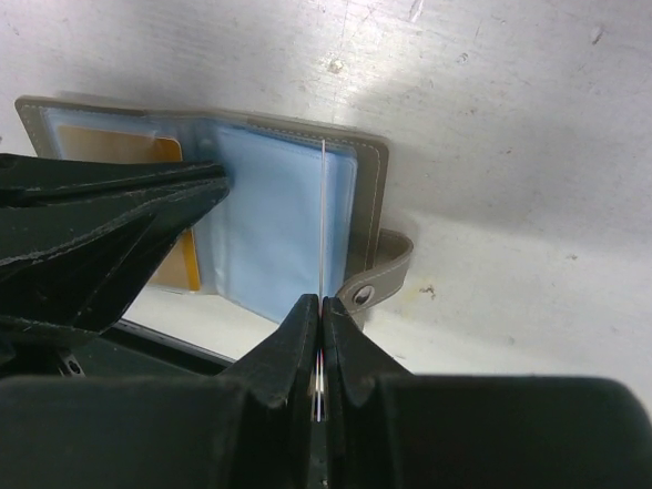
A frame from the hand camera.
Find the distance between the spot at (283,305) and the spot at (315,342).
a: 12 centimetres
b: 19 centimetres
Answer: a: 12 centimetres
Checking: how far is the spot at (191,124) from my camera right now?
a: 18 centimetres
b: 35 centimetres
c: 67 centimetres
Answer: a: 18 centimetres
Is the spot at (452,100) further away from the camera than the spot at (315,342)?
a: No
b: Yes
Answer: b: Yes
